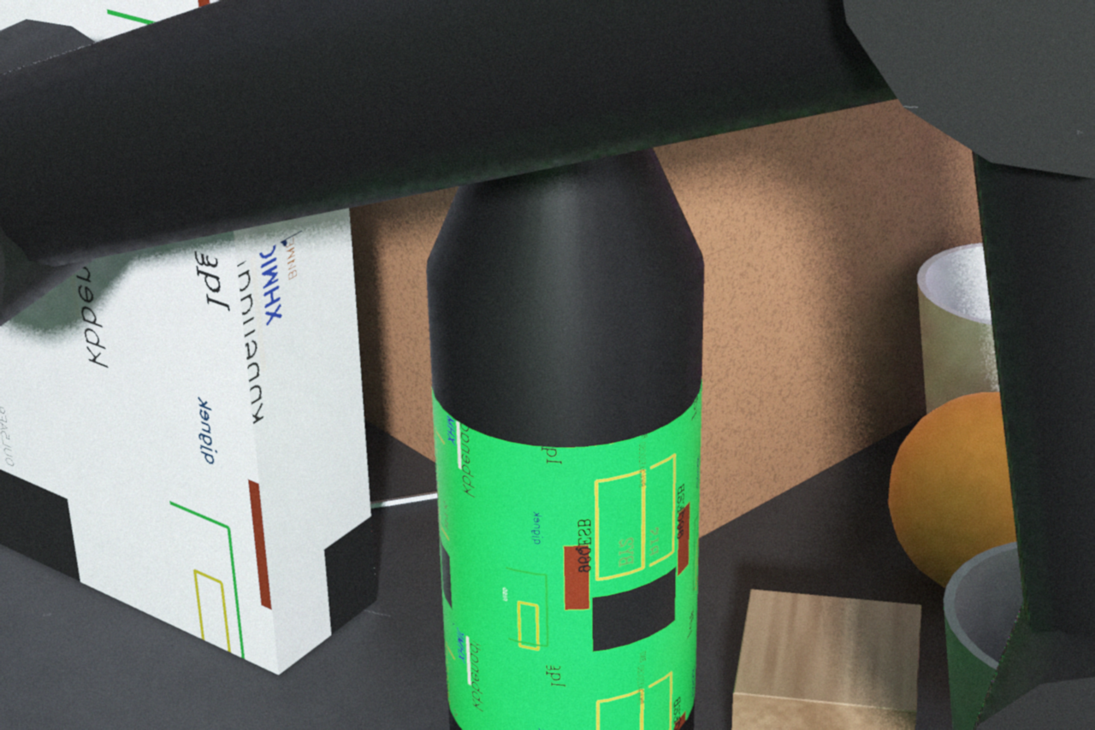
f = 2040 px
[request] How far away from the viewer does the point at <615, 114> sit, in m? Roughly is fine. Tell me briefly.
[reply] 0.37 meters from the camera.
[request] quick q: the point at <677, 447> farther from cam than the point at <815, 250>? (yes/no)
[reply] No
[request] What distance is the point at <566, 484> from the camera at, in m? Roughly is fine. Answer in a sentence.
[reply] It's about 0.55 meters away.
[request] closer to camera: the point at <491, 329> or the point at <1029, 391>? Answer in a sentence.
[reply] That would be the point at <1029, 391>.
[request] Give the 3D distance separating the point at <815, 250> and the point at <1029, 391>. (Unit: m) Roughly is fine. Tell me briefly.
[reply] approx 0.42 meters
